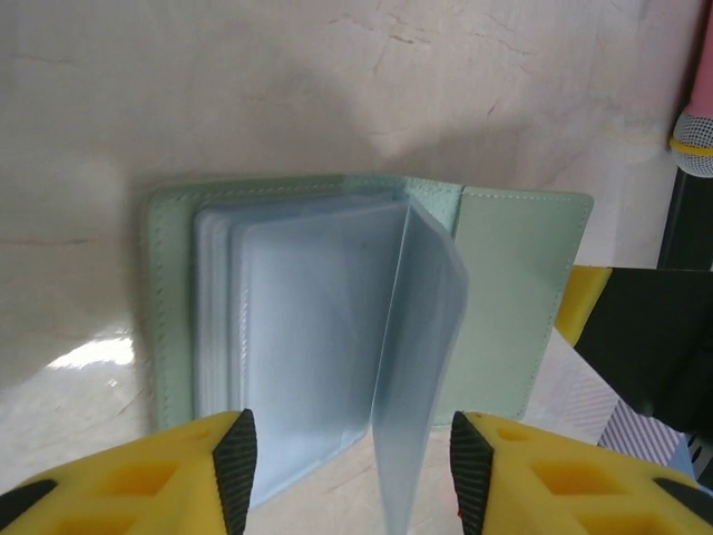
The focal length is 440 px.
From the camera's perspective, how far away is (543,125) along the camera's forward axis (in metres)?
0.198

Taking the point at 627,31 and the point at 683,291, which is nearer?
the point at 683,291

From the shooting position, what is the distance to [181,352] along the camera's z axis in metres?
0.117

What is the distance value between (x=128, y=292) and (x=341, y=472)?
5.23 inches

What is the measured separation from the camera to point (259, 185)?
0.114m

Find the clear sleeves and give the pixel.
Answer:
(302, 323)

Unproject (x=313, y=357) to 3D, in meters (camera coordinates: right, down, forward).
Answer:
(-0.011, 0.026, 0.131)

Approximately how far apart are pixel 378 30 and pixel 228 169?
5.8 centimetres

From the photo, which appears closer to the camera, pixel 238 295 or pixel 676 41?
pixel 238 295

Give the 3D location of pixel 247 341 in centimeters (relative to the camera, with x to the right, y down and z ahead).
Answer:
(-2.6, 1.9, 11.3)

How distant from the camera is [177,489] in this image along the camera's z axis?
0.060 metres

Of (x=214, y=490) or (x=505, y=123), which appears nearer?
(x=214, y=490)

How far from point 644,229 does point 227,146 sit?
1.276 ft

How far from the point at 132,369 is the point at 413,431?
87mm

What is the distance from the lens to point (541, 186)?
0.218m

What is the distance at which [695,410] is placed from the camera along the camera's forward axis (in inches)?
6.11

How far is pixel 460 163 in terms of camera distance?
0.550 feet

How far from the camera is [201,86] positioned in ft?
0.314
